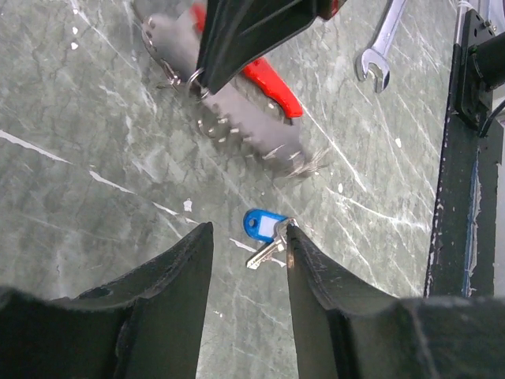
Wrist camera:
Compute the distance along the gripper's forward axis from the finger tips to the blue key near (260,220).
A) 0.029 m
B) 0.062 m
B
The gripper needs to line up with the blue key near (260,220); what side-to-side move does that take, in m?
Right by 0.003 m
